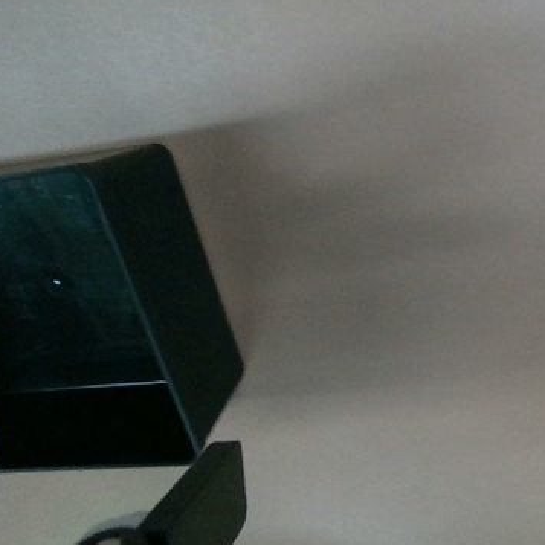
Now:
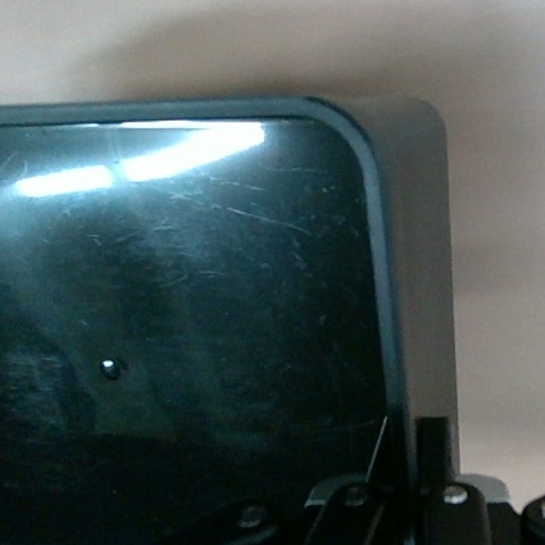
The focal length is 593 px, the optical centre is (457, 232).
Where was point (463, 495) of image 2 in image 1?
on the gripper
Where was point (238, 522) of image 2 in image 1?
on the gripper
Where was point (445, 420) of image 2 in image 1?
on the gripper
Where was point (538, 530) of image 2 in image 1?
on the gripper
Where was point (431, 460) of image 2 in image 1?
on the gripper
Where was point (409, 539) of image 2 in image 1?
on the gripper
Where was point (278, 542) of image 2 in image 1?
on the gripper
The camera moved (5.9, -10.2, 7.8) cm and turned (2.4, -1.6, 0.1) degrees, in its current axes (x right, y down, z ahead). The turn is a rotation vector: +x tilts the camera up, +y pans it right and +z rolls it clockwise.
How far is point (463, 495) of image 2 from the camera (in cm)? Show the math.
Match in image 1: it moves with the camera, so can't triangulate
Depth by eye ~ 11.7 cm
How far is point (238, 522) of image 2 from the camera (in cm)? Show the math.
Match in image 1: it moves with the camera, so can't triangulate
Depth by eye ~ 10.7 cm
